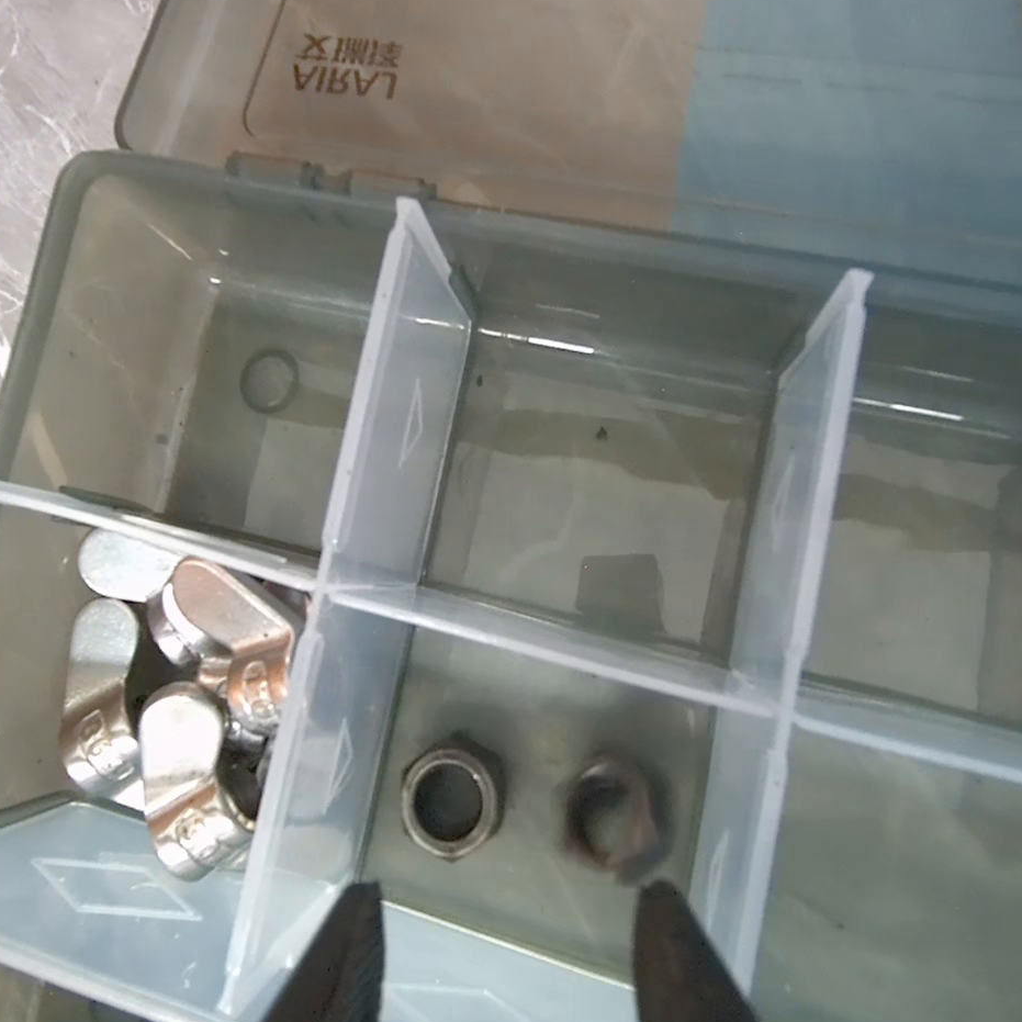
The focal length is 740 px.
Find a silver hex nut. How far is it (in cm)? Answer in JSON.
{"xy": [450, 803], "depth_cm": 16.1}
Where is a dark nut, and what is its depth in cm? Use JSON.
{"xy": [617, 813], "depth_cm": 16.0}
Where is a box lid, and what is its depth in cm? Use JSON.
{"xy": [505, 32], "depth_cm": 18.7}
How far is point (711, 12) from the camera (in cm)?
18.0
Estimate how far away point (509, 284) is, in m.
0.15
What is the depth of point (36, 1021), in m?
0.17
